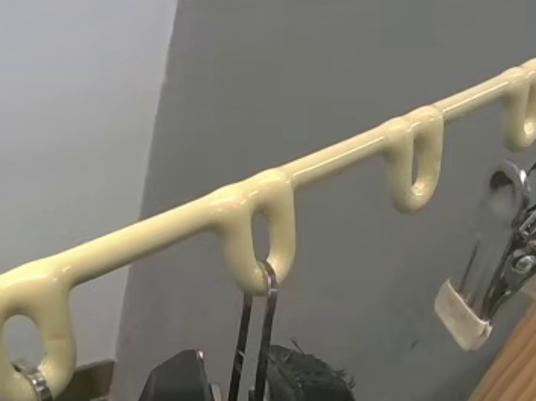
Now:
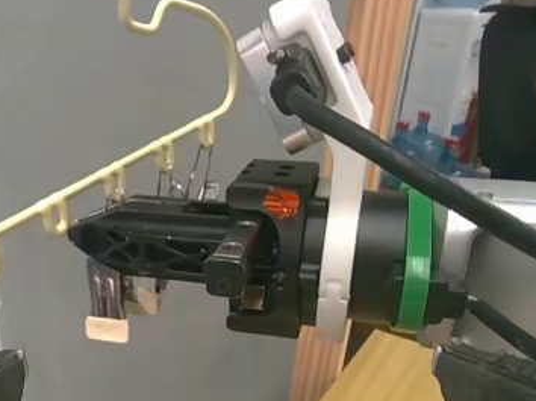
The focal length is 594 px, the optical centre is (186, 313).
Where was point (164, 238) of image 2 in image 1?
moved
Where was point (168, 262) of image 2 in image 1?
moved
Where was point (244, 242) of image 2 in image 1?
moved
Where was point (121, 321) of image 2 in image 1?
moved
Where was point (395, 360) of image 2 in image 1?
out of view
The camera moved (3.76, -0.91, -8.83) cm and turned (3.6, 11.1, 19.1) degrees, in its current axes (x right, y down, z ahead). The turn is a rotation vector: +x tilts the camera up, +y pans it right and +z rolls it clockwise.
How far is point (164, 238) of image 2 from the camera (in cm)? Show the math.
Match in image 1: it moved, so can't triangulate
Depth ≈ 21.4 cm
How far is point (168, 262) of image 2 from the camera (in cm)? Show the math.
Match in image 1: it moved, so can't triangulate
Depth ≈ 21.8 cm
